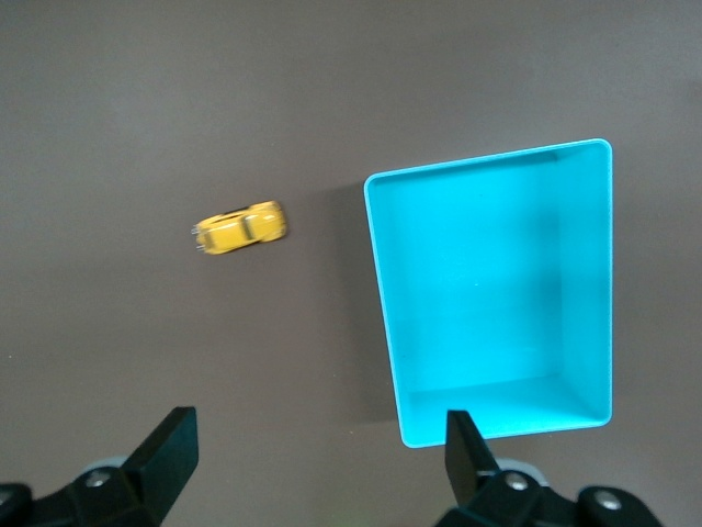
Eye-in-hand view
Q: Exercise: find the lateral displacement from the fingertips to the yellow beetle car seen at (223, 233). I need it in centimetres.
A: 14.6 centimetres to the left
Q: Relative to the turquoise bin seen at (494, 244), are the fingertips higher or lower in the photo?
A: Lower
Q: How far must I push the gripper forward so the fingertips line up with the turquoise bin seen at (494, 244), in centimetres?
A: Roughly 37.4 centimetres
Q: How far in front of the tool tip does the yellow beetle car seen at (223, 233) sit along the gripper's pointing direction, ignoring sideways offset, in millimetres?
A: Roughly 366 millimetres
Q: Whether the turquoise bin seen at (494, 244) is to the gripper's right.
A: Yes
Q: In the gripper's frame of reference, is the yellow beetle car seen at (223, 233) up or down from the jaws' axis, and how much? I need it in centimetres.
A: 5.7 centimetres up
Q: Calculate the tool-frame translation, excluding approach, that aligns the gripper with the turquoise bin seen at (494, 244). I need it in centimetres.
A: 19.0 centimetres to the right; 4.3 centimetres up
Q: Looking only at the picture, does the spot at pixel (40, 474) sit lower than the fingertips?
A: Yes
